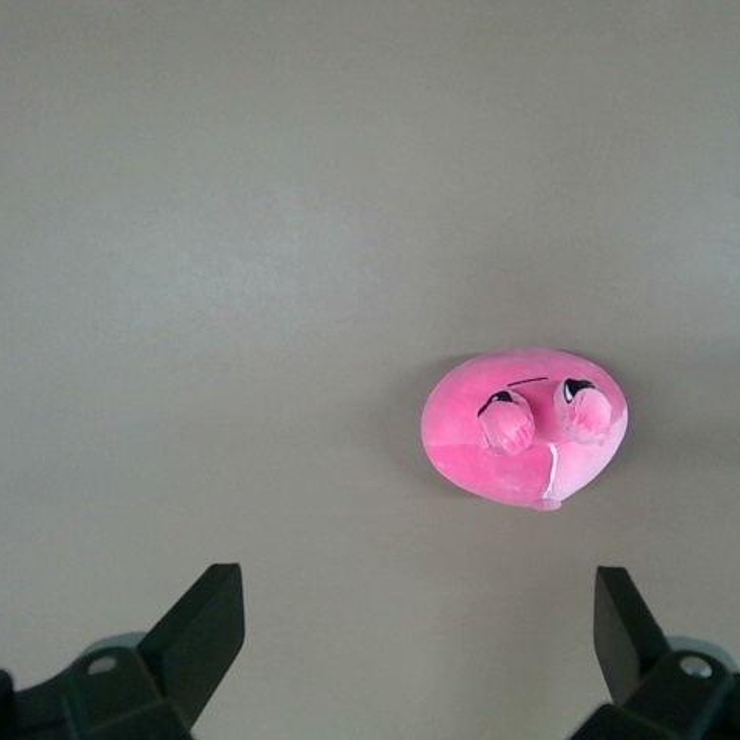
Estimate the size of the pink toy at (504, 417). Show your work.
Real size: about 17.5 cm
Edge pixels: (432, 393), (613, 454)
Size in pixels = sqrt((613 - 432)^2 + (454 - 393)^2) = 191 px
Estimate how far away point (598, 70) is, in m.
0.60
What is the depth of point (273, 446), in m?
0.64
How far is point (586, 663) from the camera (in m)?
0.67
